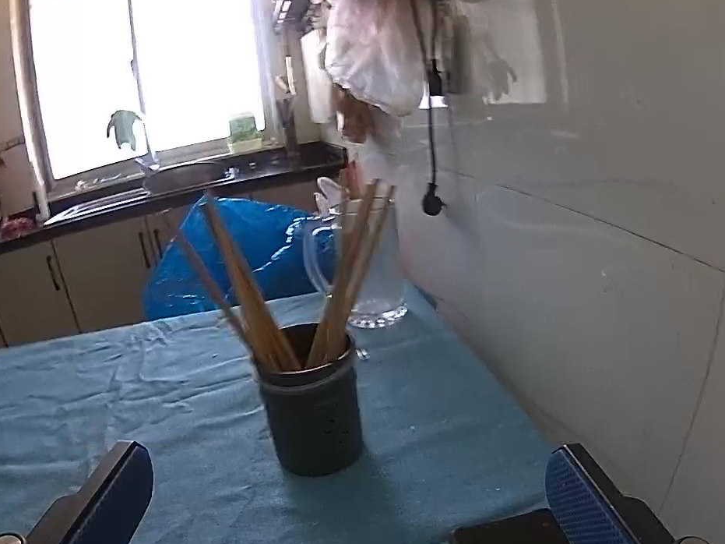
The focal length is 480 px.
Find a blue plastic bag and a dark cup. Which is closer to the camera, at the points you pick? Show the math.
Blue plastic bag: at (269, 234), depth ≈ 96.6 cm
Dark cup: at (311, 406), depth ≈ 34.1 cm
Comparison: 34.1 < 96.6
Closer: dark cup
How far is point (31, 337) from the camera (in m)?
1.554
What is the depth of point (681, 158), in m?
0.290
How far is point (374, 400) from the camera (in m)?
0.460
